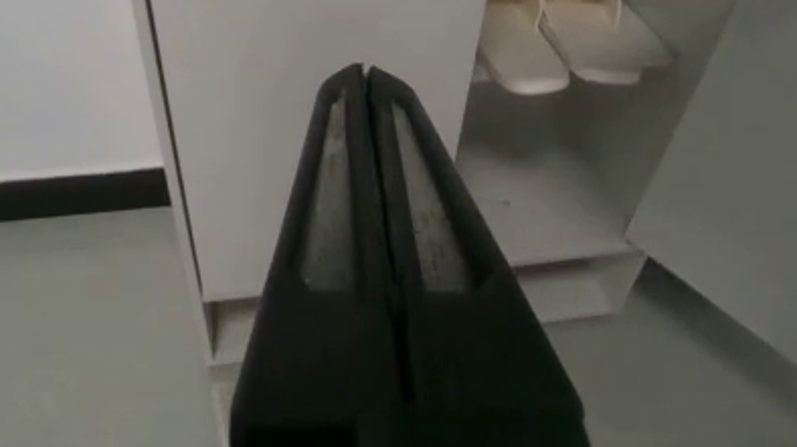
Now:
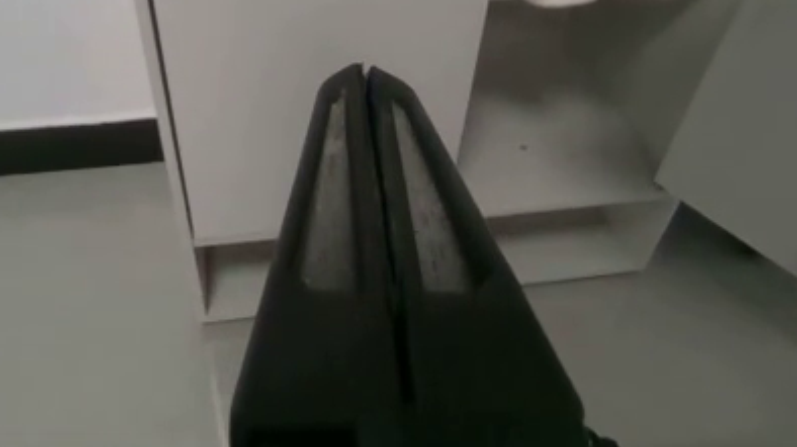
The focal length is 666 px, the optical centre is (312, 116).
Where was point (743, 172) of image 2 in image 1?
[701, 237]
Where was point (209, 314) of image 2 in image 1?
[215, 358]
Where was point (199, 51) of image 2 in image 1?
[209, 143]
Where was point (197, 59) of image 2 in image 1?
[207, 150]
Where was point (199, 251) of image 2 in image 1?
[205, 302]
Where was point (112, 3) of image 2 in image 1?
[124, 66]
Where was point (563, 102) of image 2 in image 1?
[542, 158]
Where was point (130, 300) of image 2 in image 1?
[140, 343]
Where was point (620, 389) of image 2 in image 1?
[592, 429]
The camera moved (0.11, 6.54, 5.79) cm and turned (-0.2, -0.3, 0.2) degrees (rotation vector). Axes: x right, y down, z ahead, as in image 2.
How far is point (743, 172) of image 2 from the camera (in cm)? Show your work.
Same point in image 1: (701, 237)
Lens distortion: small
With the camera's turn undone = (701, 237) rotated by (0.2, 0.3, -0.2) degrees = (706, 234)
Disparity in y = 234 - 172 = 62 px
Pixels from centre = 234 - 116 = 118 px
Depth = (focal length × move down - pixels from centre × move ahead) / disparity = (666 × 6.54 - 118 × 5.79) / 62 = (4355.64 - 683.22) / 62 = 3672.42 / 62 = 59.2 cm
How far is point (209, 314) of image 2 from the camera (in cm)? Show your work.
Same point in image 1: (215, 358)
Lens distortion: small
With the camera's turn undone = (215, 358) rotated by (0.2, 0.3, -0.2) degrees = (220, 356)
Disparity in y = 356 - 314 = 42 px
Pixels from centre = 356 - 116 = 240 px
Depth = (focal length × move down - pixels from centre × move ahead) / disparity = (666 × 6.54 - 240 × 5.79) / 42 = (4355.64 - 1389.6) / 42 = 2966.04 / 42 = 70.6 cm
